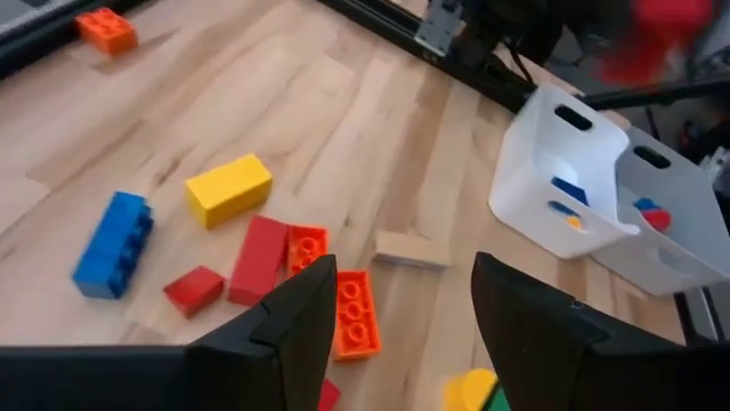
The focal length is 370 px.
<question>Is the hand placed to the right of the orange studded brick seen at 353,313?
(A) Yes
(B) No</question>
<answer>A</answer>
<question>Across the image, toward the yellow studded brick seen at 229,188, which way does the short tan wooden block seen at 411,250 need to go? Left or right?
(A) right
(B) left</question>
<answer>B</answer>
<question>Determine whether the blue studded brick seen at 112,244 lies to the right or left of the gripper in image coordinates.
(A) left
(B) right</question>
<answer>A</answer>
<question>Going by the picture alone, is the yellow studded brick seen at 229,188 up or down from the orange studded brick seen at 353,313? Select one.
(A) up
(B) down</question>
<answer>A</answer>
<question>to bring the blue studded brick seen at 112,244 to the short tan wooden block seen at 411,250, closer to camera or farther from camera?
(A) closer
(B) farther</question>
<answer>B</answer>
